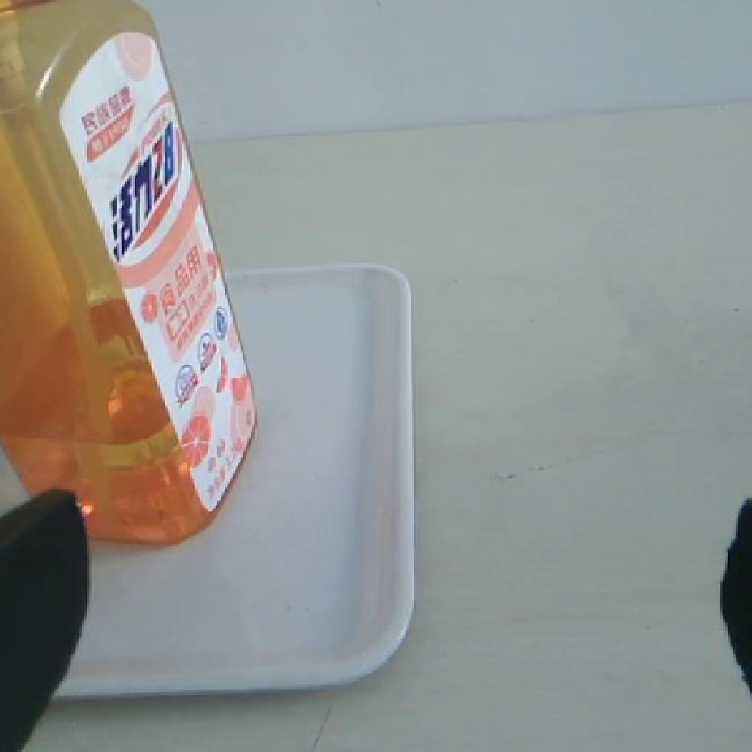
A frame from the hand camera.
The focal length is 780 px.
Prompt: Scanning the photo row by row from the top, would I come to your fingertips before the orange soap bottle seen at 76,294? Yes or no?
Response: No

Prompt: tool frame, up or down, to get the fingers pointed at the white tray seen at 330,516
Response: down

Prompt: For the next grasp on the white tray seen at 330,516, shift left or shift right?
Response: left

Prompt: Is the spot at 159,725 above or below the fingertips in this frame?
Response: Below

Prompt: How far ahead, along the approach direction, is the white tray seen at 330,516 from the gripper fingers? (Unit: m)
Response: 0.191

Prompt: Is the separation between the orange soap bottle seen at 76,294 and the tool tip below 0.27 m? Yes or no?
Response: Yes

